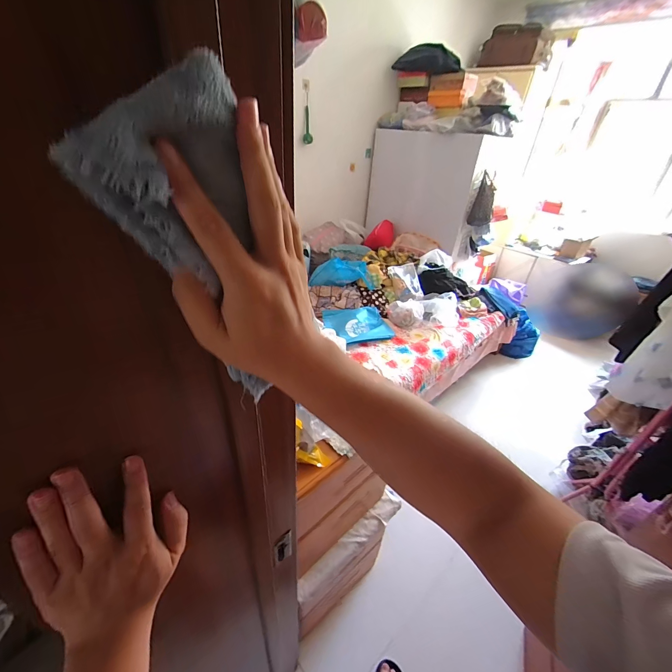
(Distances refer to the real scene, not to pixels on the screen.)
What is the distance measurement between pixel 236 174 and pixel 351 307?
1951 millimetres

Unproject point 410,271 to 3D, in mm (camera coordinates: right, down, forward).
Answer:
(533, -459, 2250)

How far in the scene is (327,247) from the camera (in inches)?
96.29

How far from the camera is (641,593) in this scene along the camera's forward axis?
0.20m

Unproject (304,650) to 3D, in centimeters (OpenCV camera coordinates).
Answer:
(-11.0, 108.8, 108.9)

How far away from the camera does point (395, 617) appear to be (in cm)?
112.0

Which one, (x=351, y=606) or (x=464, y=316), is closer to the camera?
(x=351, y=606)

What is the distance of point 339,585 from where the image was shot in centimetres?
117.4

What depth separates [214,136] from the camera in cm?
17.5

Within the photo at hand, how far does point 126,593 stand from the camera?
272 mm

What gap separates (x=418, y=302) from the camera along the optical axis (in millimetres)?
2075

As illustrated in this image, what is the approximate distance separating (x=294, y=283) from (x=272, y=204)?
56mm

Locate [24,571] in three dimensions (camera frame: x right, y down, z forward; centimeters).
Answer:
(-23.1, 17.4, 23.2)

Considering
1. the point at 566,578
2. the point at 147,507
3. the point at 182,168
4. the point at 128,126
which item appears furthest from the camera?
the point at 147,507

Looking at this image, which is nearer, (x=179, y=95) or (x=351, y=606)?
(x=179, y=95)

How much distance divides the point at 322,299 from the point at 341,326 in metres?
0.25

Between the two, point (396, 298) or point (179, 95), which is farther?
point (396, 298)

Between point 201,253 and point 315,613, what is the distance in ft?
4.61

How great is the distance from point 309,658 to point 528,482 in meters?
1.28

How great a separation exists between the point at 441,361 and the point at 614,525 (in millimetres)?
1001

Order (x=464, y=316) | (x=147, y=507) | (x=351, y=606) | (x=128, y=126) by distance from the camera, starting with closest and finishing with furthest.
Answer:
1. (x=128, y=126)
2. (x=147, y=507)
3. (x=351, y=606)
4. (x=464, y=316)

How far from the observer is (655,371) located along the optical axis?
946 mm

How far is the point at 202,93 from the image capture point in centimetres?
15.7
